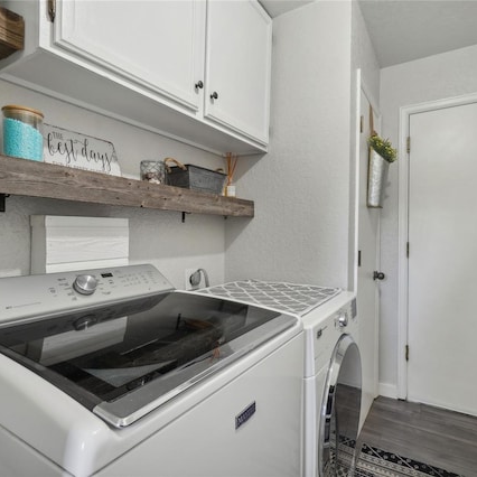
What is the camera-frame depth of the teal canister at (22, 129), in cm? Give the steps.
Opposite edges: (22, 106), (22, 158)
Physical size across the line of sight ≈ 14.7 cm
Size in pixels = 158 - 106 = 52 px
Focal length ≈ 320 px
Depth = focal length · physical size / size in pixels = 320 · 14.7 / 52 = 90.5 cm
